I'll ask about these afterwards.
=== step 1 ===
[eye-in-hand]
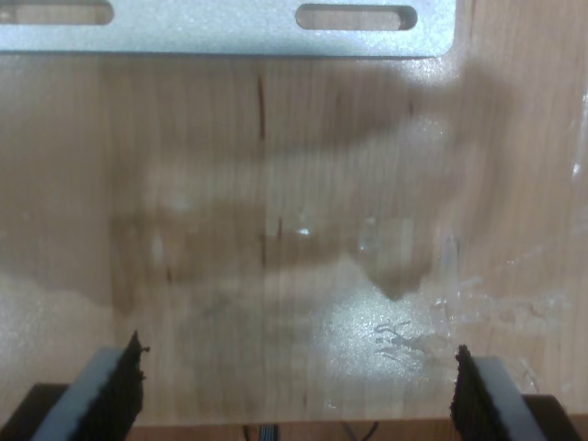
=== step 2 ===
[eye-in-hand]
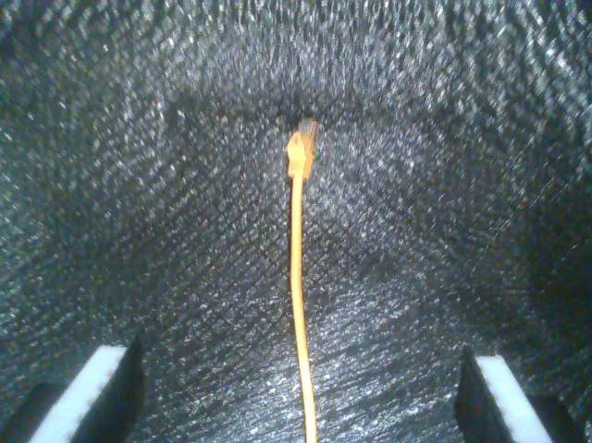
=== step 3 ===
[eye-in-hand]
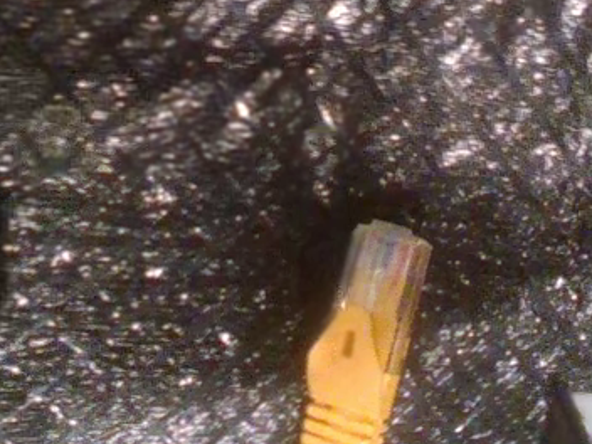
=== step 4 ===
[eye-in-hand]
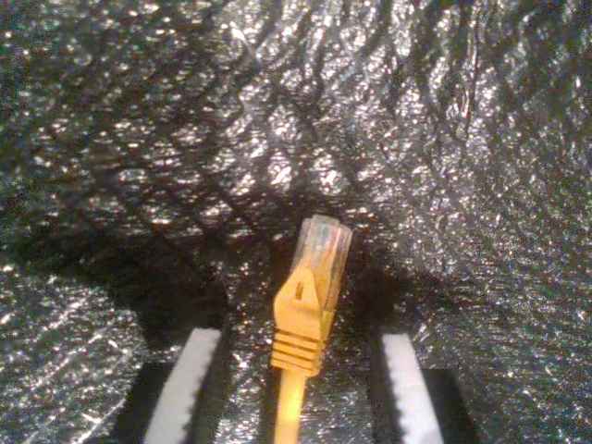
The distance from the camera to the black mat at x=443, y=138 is 14.2 centimetres.
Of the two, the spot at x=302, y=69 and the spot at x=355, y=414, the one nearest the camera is the spot at x=302, y=69.
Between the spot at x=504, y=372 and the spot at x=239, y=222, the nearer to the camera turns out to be the spot at x=239, y=222.
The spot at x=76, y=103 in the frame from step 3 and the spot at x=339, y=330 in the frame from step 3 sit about 5.1 centimetres from each other.
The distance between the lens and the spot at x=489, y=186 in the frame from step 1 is 16.0 centimetres.
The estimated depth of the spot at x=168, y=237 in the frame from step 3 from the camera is 15.6 centimetres.
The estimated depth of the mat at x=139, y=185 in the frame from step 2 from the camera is 33.7 centimetres.
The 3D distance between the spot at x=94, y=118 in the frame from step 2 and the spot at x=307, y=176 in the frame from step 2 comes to 13.1 centimetres.
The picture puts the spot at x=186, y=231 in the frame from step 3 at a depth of 15.6 centimetres.
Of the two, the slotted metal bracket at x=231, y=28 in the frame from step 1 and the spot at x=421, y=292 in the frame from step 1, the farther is the spot at x=421, y=292 in the frame from step 1.
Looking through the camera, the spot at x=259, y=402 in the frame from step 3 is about 16.8 centimetres away.
